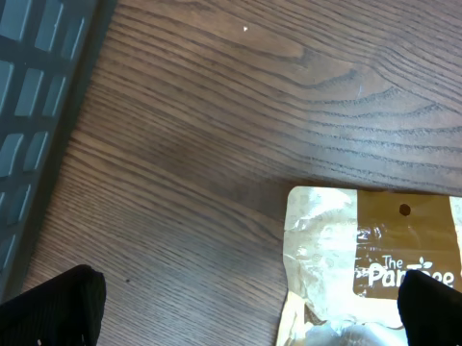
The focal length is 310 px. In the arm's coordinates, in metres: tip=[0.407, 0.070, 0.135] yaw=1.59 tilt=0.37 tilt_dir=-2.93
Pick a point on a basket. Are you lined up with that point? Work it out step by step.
Basket: pixel (6, 125)
Going straight down, the gripper lands at: (259, 201)
Error right in the image ≈ -0.126 m
Error up in the image ≈ 0.050 m
Image right, in the arm's axes = (cos(yaw), sin(yaw)) = (cos(1.59), sin(1.59)) = (-0.019, 1.000)
Image up, in the arm's axes = (-sin(yaw), cos(yaw)) = (-1.000, -0.019)
Move = error right × image right + error up × image up = -0.126 × (-0.019, 1.000) + 0.050 × (-1.000, -0.019) = (-0.048, -0.127) m
New position = tip + move = (0.407, 0.070) + (-0.048, -0.127) = (0.359, -0.057) m
Distance to move = √((-0.048)² + (-0.127)²) = 0.136 m
Lined up (within 0.02 m)? 0.136 ≥ 0.02, so no
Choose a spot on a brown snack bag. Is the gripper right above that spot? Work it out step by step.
Brown snack bag: pixel (392, 259)
Going straight down, the gripper lands at: (259, 201)
Error right in the image ≈ 0.082 m
Error up in the image ≈ -0.028 m
Image right, in the arm's axes = (cos(yaw), sin(yaw)) = (cos(1.59), sin(1.59)) = (-0.019, 1.000)
Image up, in the arm's axes = (-sin(yaw), cos(yaw)) = (-1.000, -0.019)
Move = error right × image right + error up × image up = 0.082 × (-0.019, 1.000) + (-0.028) × (-1.000, -0.019) = (0.026, 0.083) m
New position = tip + move = (0.407, 0.070) + (0.026, 0.083) = (0.433, 0.153) m
Distance to move = √(0.026² + 0.083²) = 0.087 m
Lined up (within 0.02 m)? 0.087 ≥ 0.02, so no
